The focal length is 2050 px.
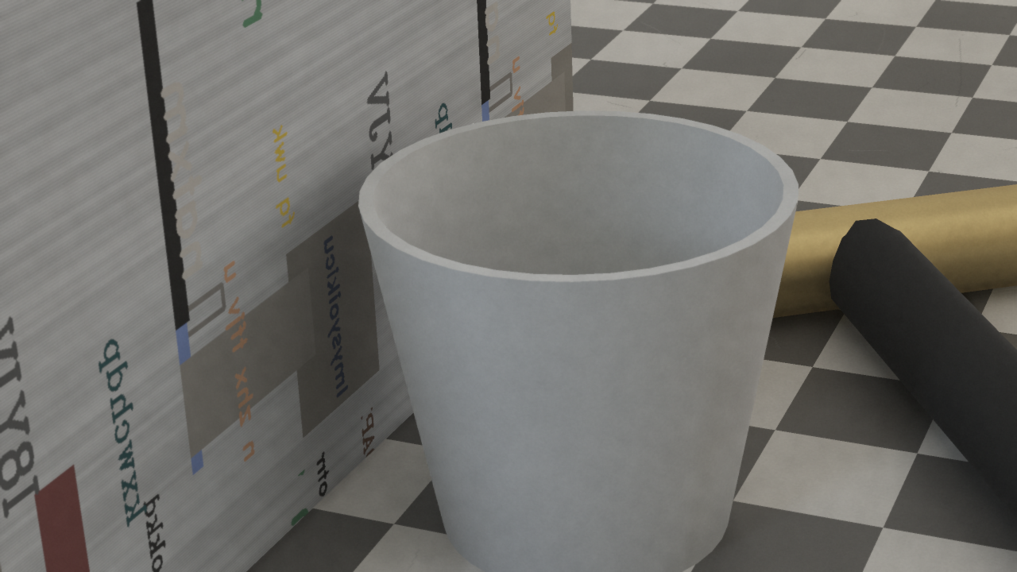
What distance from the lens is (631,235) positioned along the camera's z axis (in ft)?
1.502

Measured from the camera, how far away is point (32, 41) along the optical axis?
34.0 centimetres

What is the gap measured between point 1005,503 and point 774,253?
0.080 meters

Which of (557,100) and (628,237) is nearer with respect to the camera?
(628,237)

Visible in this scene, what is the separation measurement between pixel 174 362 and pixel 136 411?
0.045 ft

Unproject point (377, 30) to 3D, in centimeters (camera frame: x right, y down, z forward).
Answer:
(-2.8, -5.6, 44.6)

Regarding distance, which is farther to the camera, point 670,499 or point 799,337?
point 799,337

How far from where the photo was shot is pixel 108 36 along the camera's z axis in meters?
0.359

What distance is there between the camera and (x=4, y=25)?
1.092ft

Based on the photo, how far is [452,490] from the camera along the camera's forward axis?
0.422 m

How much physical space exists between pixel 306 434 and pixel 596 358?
0.087 meters

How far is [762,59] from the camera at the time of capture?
71.3cm

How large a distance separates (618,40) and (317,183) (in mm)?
322

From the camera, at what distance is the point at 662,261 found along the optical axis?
1.496 feet

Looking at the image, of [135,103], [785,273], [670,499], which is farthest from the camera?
[785,273]

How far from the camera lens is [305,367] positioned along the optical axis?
0.440 meters

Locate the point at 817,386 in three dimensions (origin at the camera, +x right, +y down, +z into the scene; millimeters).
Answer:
(75, 24, 497)

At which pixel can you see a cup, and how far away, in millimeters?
[583,364], 386 millimeters
